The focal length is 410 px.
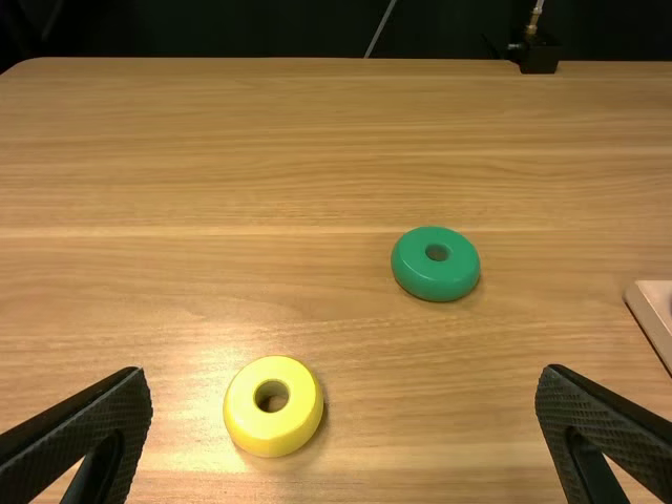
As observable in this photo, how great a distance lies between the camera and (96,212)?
1.050 feet

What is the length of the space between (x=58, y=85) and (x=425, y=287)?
0.503 meters

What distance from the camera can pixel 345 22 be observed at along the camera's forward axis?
564 mm

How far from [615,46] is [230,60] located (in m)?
0.543

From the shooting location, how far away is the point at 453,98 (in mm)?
477

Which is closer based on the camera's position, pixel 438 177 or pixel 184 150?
pixel 438 177

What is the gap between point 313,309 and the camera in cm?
25.7

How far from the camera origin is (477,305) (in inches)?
10.26

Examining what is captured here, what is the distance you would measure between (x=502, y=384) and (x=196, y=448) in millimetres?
160

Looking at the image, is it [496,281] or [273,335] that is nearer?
[273,335]

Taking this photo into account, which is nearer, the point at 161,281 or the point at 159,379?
the point at 159,379

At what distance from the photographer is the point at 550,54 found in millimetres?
519

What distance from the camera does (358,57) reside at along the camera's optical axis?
23.14 inches

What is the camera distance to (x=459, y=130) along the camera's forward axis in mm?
422

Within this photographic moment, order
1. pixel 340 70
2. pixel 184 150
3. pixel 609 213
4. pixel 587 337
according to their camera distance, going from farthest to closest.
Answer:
pixel 340 70, pixel 184 150, pixel 609 213, pixel 587 337

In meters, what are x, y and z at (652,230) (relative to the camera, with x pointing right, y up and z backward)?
(0.242, 0.015, -0.315)

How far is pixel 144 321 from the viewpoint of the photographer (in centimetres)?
24.7

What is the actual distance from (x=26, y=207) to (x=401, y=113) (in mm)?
358

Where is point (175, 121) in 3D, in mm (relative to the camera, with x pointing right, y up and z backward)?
(-171, 134, -427)

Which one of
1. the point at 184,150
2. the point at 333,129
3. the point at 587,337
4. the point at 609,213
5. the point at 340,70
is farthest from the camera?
the point at 340,70

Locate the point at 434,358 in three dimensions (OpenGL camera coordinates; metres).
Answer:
(0.054, -0.062, -0.233)

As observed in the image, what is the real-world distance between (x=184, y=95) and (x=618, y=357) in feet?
1.575

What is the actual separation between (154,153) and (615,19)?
2.049 ft
